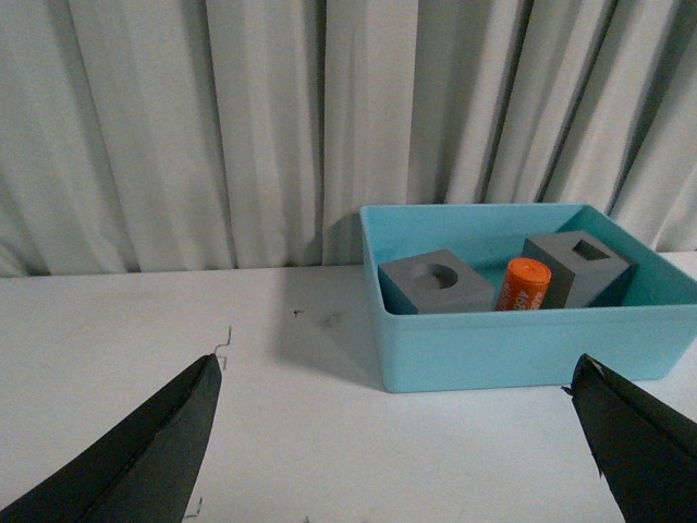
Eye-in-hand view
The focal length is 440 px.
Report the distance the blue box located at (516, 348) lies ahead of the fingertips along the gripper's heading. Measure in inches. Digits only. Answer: 9.2
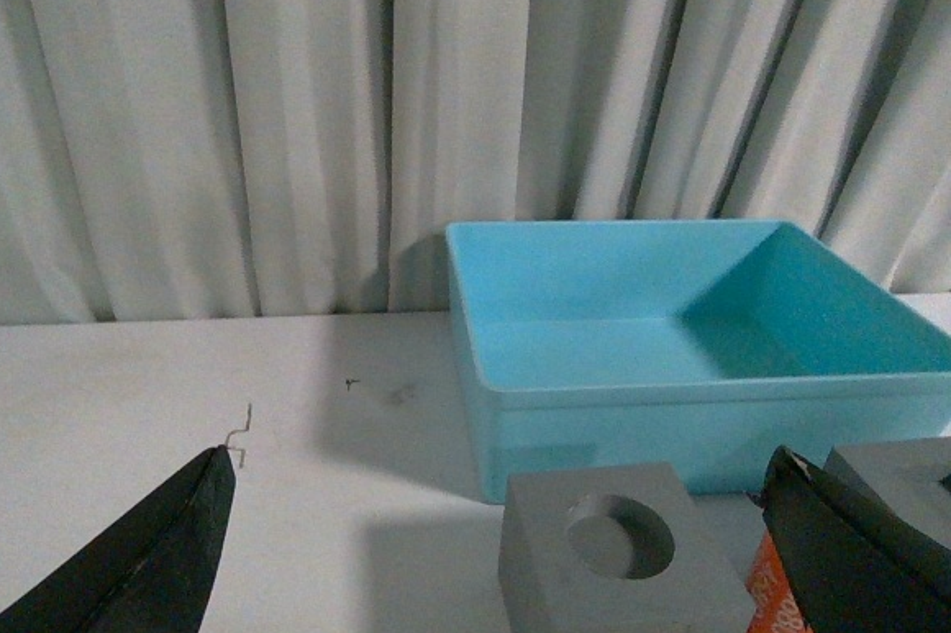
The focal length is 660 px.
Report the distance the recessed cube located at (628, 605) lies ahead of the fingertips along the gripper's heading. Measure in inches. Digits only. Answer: 4.0
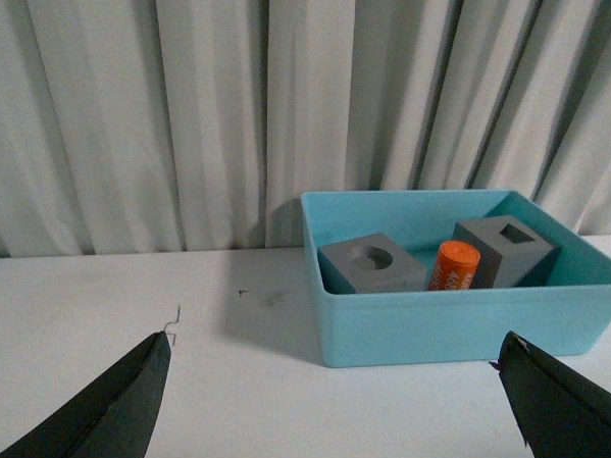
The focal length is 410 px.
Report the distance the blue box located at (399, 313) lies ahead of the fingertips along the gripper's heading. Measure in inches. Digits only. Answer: 9.0
